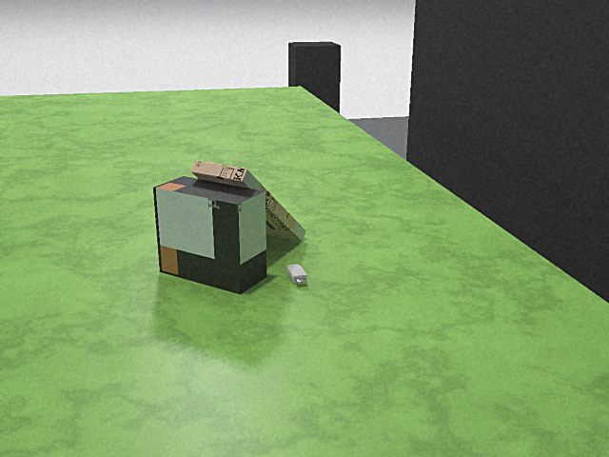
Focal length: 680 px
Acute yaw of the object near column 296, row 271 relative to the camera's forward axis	16 degrees
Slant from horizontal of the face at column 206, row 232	90 degrees
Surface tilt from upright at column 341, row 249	90 degrees
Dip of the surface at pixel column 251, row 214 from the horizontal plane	90 degrees
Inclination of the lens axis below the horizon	21 degrees
